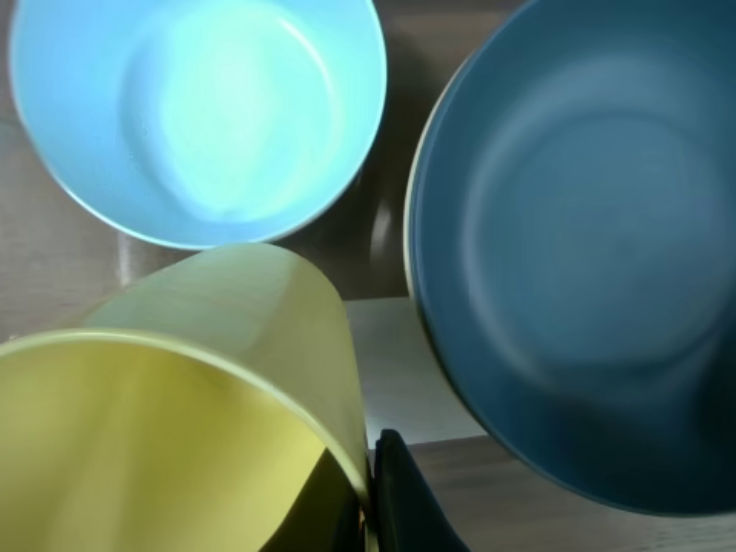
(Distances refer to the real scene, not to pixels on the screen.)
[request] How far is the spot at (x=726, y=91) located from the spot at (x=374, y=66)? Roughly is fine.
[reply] 152 millimetres
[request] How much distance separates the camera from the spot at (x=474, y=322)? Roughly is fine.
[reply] 200 millimetres
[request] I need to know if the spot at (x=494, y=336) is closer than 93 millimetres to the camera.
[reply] no
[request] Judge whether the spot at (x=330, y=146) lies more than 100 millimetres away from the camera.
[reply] yes
